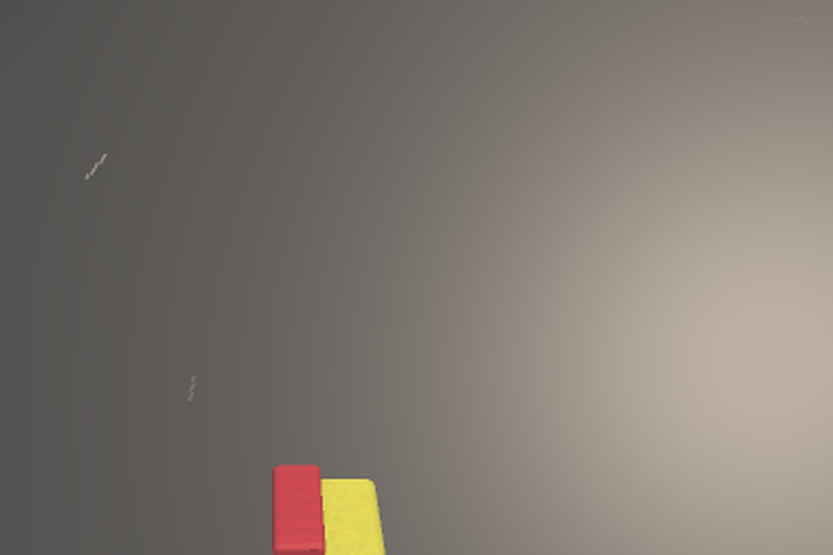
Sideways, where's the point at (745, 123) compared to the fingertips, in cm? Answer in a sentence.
The side offset from the fingertips to the point at (745, 123) works out to 14.2 cm right.
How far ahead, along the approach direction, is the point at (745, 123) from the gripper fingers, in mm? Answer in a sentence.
The forward distance from the fingertips along the gripper's pointing direction to the point at (745, 123) is 146 mm.
